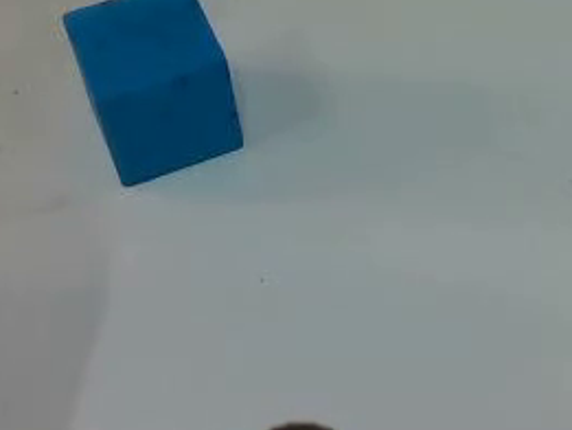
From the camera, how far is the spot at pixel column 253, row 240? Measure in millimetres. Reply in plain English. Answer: The z-distance from the camera to the spot at pixel column 253, row 240 is 489 mm.
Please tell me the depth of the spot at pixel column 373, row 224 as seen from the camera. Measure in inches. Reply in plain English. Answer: The spot at pixel column 373, row 224 sits 19.2 in from the camera.
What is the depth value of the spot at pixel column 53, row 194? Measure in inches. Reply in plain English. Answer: The estimated depth of the spot at pixel column 53, row 194 from the camera is 20.2 in.
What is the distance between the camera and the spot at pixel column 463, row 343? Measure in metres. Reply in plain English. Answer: Looking through the camera, the spot at pixel column 463, row 343 is about 0.452 m away.
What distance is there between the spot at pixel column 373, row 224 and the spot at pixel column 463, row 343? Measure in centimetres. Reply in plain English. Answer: As the crow flies, the spot at pixel column 373, row 224 to the spot at pixel column 463, row 343 is 6.0 cm.
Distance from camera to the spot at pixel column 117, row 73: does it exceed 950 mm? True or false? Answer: False
